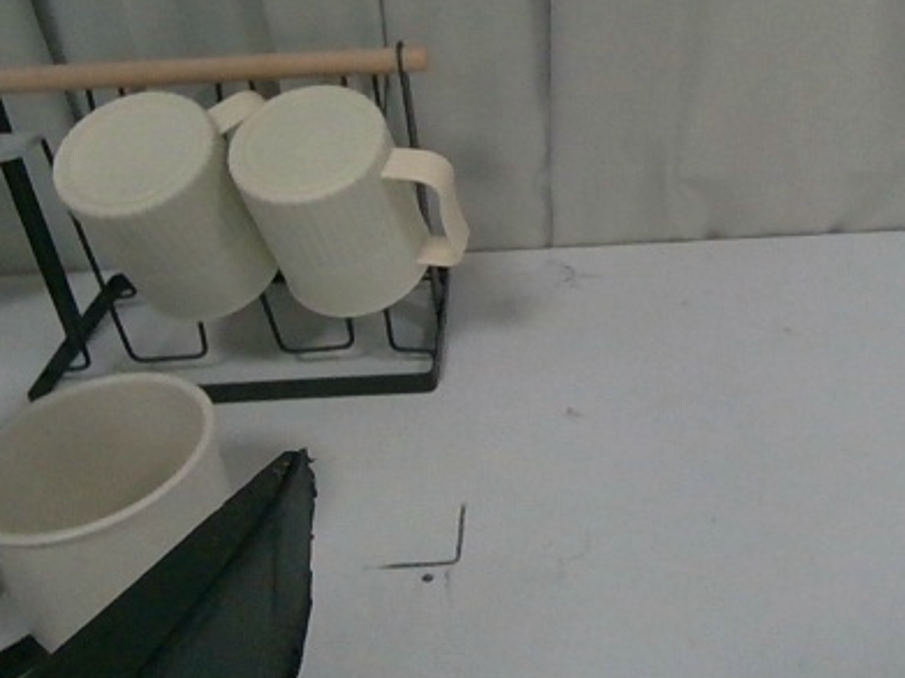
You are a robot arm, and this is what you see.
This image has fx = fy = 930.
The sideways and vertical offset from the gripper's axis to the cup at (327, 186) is 0.122 metres left and 0.114 metres down.
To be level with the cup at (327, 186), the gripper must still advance 0.298 metres.
